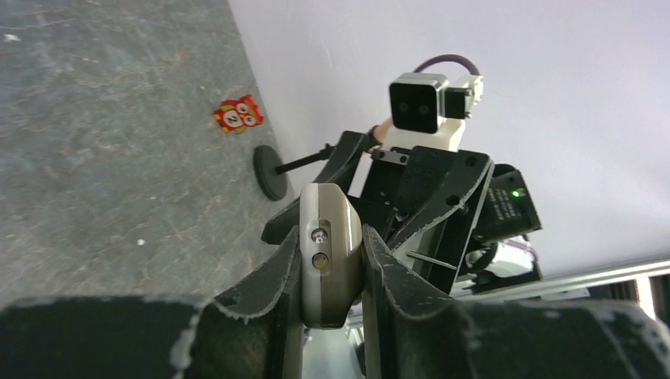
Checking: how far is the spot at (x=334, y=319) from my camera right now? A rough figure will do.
106mm
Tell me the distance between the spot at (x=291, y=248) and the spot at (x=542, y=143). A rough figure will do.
795mm
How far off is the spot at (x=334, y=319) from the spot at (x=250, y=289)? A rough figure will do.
36mm
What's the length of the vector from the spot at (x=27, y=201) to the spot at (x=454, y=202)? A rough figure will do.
313mm
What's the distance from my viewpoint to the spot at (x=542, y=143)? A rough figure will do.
749mm
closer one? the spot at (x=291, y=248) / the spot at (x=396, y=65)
the spot at (x=291, y=248)
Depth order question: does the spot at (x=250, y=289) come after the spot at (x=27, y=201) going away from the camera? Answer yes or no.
no
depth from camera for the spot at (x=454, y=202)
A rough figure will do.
212mm
